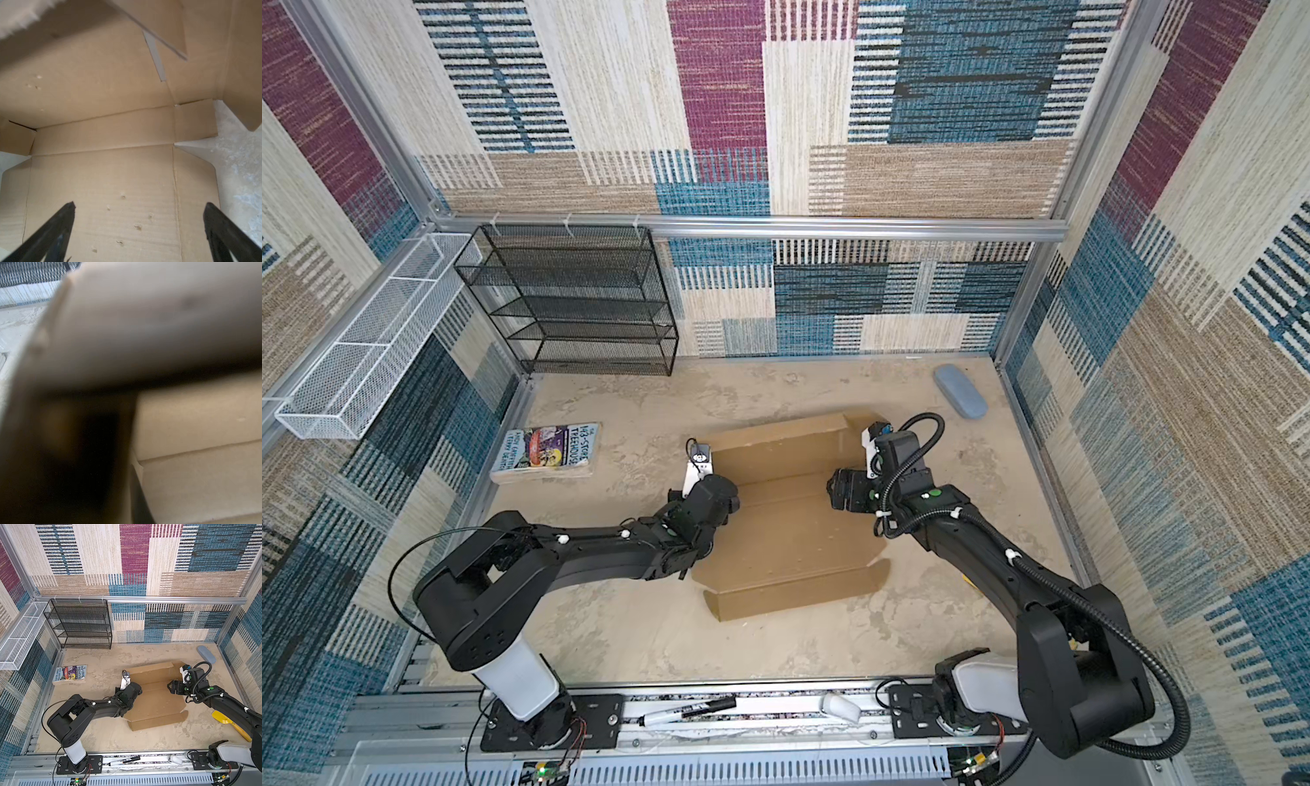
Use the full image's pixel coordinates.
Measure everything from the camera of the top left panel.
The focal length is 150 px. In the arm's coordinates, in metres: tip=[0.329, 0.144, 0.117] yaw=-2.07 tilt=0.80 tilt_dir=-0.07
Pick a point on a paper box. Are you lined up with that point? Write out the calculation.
Paper box: at (100, 176)
Going straight down, the gripper lands at: (168, 190)
Error right in the image ≈ -0.100 m
Error up in the image ≈ 0.014 m
Image right, in the arm's axes = (cos(yaw), sin(yaw)) = (cos(-2.07), sin(-2.07)) = (-0.479, -0.878)
Image up, in the arm's axes = (-sin(yaw), cos(yaw)) = (0.878, -0.479)
Move = error right × image right + error up × image up = -0.100 × (-0.479, -0.878) + 0.014 × (0.878, -0.479) = (0.060, 0.081) m
Target = tip + move = (0.329, 0.144) + (0.060, 0.081) = (0.389, 0.225) m
Distance to move = √(0.060² + 0.081²) = 0.101 m
Lined up (within 0.02 m)? 0.101 ≥ 0.02, so no
